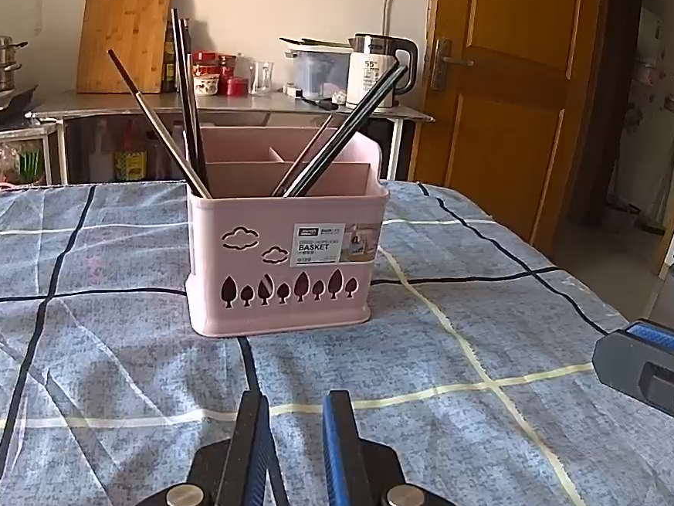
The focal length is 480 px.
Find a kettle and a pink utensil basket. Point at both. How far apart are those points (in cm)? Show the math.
Kettle: at (372, 56), depth ≈ 127.4 cm
Pink utensil basket: at (273, 266), depth ≈ 34.9 cm
Offset in the image plane ≈ 68.9 cm
Depth offset = 127.4 − 34.9 = 92.5 cm
Distance = √(offset in the image plane² + depth offset²) = √(68.9² + 92.5²) = 115.3 cm
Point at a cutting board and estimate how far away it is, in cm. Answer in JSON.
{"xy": [127, 8], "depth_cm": 136.6}
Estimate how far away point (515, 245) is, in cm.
55.6
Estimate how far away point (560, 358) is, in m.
0.356
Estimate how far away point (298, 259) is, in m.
0.352
